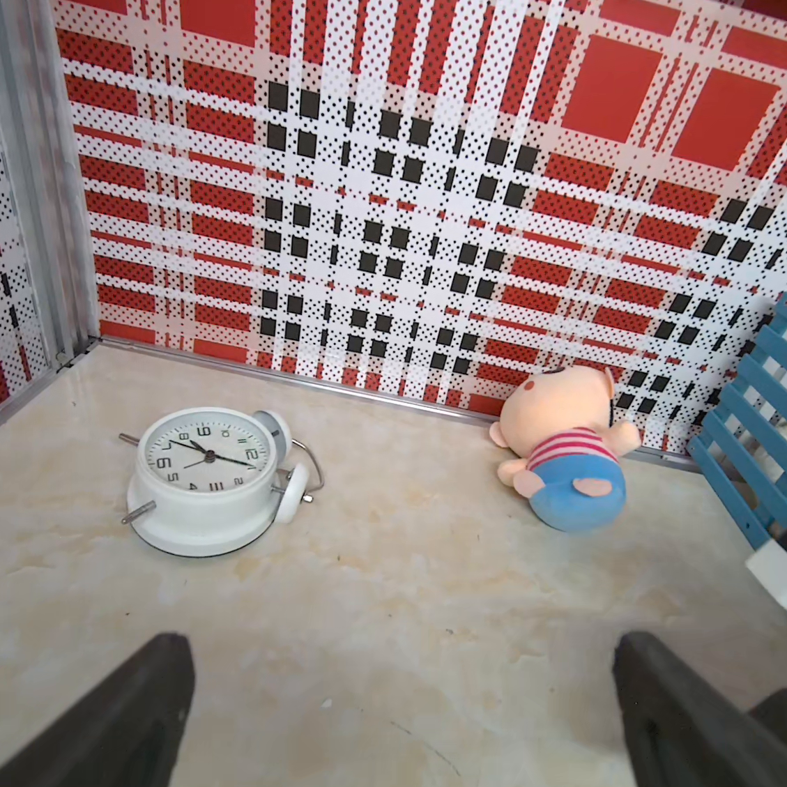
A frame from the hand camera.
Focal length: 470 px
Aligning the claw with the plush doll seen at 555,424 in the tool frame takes 154 millimetres to the right and 142 millimetres down.
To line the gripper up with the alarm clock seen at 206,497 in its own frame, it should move 132 millimetres to the left and 119 millimetres down.
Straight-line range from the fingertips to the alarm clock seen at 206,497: 267 millimetres.
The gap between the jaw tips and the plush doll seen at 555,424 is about 393 millimetres.
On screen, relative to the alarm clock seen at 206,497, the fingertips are lower.
